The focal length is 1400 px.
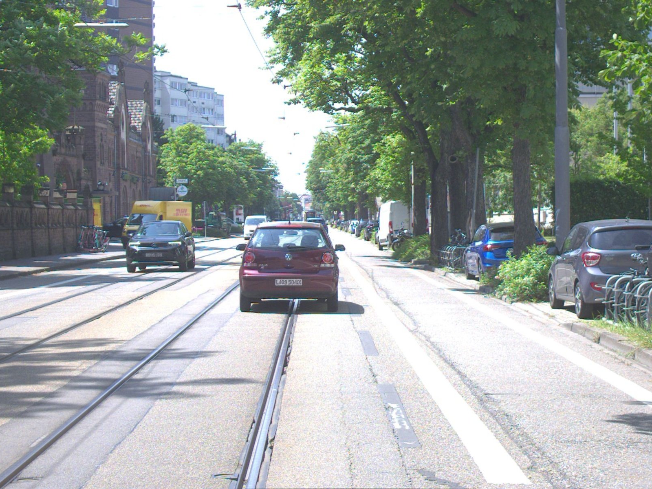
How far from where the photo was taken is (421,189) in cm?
6878

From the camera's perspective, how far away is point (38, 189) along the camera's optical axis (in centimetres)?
5640

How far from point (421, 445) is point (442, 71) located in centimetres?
2935

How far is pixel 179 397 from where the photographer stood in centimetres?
1203

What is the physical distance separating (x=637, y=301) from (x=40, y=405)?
8.28 meters

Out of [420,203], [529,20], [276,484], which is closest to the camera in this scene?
[276,484]

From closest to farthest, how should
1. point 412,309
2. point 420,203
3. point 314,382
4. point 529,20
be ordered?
point 314,382
point 412,309
point 529,20
point 420,203

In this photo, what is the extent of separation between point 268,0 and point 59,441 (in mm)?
37454

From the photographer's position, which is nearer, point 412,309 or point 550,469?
point 550,469

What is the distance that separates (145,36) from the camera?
1992 inches

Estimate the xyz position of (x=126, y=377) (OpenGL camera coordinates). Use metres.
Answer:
(-1.93, -1.28, -13.54)

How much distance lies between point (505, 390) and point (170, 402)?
9.92ft

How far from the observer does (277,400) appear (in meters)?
11.9

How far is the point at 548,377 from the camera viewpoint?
13572mm

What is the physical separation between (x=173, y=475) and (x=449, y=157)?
4320 centimetres

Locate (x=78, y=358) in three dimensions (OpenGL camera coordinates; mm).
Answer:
(-2718, -1248, -15366)

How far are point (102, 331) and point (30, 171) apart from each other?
4317cm

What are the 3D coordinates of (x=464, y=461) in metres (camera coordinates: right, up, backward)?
(0.89, -1.38, -8.93)

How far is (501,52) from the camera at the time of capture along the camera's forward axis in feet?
92.5

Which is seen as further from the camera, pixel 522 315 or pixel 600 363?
pixel 522 315

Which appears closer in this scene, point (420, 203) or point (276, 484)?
point (276, 484)

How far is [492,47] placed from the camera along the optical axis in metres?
28.1

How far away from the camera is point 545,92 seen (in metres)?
27.8
